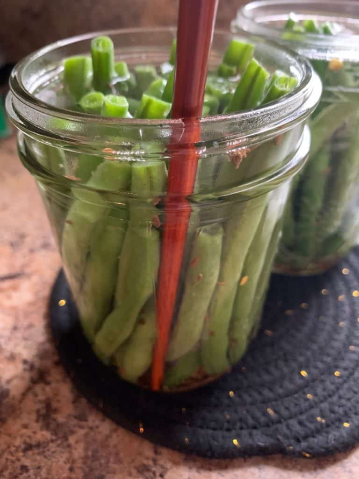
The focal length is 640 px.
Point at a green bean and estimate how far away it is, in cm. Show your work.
Location: (134, 265)
Endpoints: (107, 361), (156, 163)
Span in the image = sqrt((156 - 107)**2 + (361 - 163)**2) = 204 px
Real span ~ 6.1 cm
Depth = focal length * real span / span in the image = 640 * 6.1 / 204 = 19.1 cm
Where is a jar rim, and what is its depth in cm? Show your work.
Location: (164, 127)
Endpoints: (6, 104), (317, 97)
Span in the image = sqrt((317 - 6)**2 + (104 - 97)**2) = 311 px
Real span ~ 8.6 cm
Depth = focal length * real span / span in the image = 640 * 8.6 / 311 = 17.7 cm
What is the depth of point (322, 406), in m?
0.21
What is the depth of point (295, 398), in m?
0.21
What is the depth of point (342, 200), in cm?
24.9
